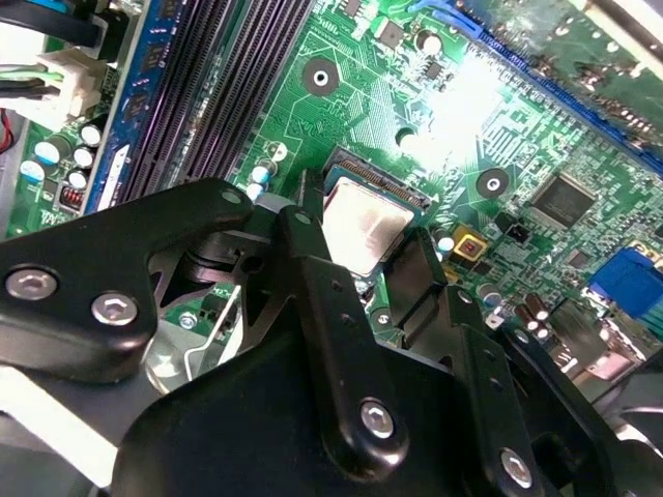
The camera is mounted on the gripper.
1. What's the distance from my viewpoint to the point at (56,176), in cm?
Estimated at 14.6 centimetres.
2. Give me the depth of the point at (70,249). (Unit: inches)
The point at (70,249) sits about 2.7 inches away.
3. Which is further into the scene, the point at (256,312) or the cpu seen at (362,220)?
The cpu seen at (362,220) lies farther out.
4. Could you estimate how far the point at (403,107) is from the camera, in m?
About 0.141 metres.
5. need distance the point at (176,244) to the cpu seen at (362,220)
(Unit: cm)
That's roughly 7.8 centimetres.
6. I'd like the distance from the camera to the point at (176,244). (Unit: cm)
Its depth is about 8.7 centimetres.
